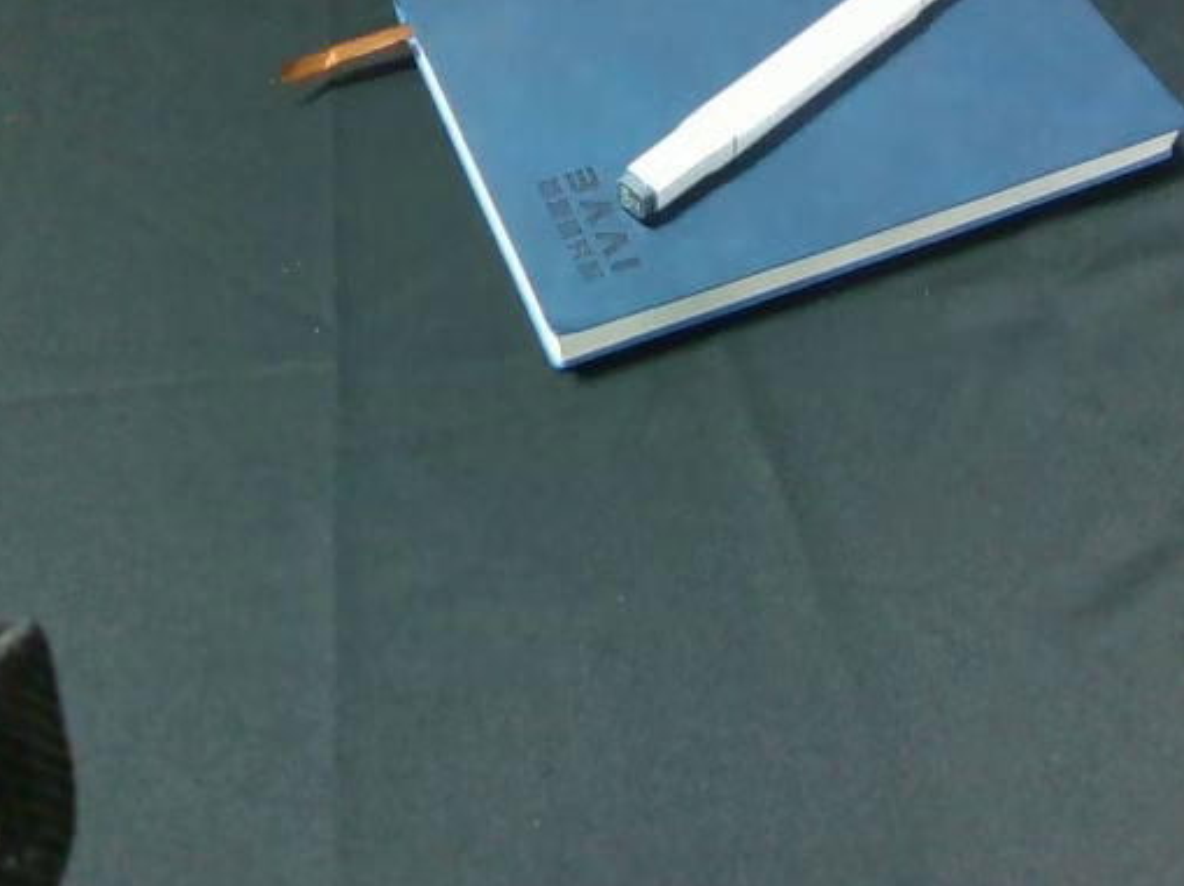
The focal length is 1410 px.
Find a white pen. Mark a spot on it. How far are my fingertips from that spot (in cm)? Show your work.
Where the fingertips would meet: pixel (630, 702), depth: about 12.4 cm
White pen: pixel (892, 1), depth: about 44.0 cm
Ahead = object depth - fingertip depth = 44.0 - 12.4 = 31.6 cm
Right of the fingertips: about 9.0 cm
Down from the fingertips: about -14.1 cm
Straight-line distance = sqrt(ahead^2 + right^2 + down^2) = sqrt(31.6^2 + 9.0^2 + (-14.1)^2) = 35.8 cm
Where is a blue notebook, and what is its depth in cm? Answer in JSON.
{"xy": [561, 54], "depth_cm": 44.5}
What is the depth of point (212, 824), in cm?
32.9
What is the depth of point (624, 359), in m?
0.403
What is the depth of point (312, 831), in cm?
32.9
